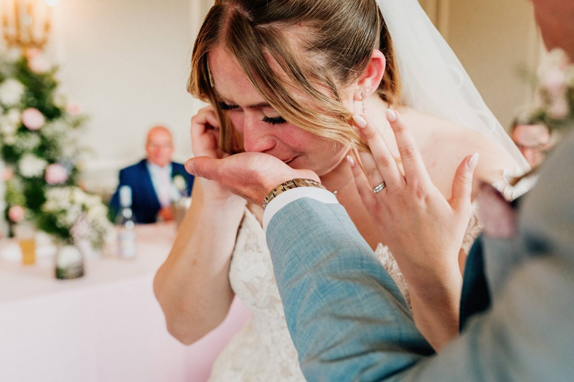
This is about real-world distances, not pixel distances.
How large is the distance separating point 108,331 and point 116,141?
10.3ft

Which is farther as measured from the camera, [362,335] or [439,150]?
[439,150]

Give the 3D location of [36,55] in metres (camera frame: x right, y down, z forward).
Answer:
(-1.95, -1.06, 3.28)

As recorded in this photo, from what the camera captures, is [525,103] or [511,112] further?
[511,112]

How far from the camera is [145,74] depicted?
4680 mm

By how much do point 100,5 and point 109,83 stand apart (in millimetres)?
767

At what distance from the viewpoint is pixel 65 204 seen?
215 centimetres

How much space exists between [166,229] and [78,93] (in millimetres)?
2310

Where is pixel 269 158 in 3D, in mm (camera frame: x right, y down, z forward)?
(-36, -66, 850)

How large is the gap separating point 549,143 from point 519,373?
197 millimetres

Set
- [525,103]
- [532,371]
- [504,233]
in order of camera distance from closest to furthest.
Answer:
[532,371], [504,233], [525,103]

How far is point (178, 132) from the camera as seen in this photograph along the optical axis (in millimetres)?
5070

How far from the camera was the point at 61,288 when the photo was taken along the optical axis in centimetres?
182

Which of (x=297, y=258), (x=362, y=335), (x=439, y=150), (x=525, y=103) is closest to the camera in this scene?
(x=362, y=335)

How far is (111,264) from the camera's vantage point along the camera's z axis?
2.14m

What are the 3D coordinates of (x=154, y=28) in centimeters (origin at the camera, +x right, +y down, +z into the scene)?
(-148, -180, 468)

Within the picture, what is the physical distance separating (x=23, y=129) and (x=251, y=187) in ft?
10.3

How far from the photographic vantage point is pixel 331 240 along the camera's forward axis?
0.46 meters

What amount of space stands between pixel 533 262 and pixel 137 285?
195 centimetres

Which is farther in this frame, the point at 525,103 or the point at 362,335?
the point at 525,103

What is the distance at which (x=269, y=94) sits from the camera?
943mm

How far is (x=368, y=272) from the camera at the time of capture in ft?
1.48

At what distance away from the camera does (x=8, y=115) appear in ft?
10.0
